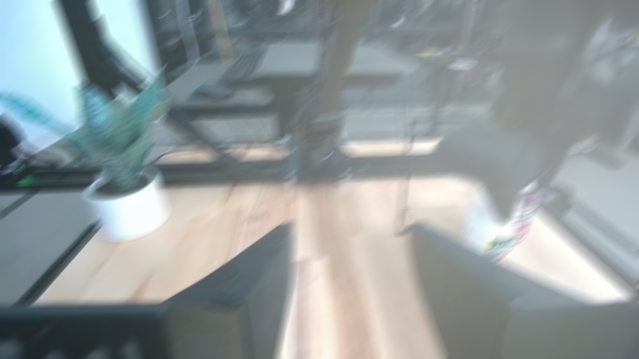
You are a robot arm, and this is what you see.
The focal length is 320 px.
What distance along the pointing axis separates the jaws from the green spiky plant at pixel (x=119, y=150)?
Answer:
32.8 centimetres.
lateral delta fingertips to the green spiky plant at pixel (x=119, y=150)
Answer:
Left: 29.3 centimetres.
